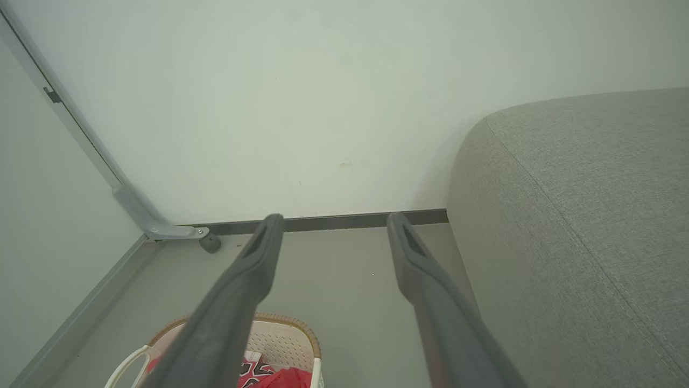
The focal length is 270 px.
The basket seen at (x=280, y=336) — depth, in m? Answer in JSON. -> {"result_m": 0.434}
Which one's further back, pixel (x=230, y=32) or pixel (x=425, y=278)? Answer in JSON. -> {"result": "pixel (x=230, y=32)"}
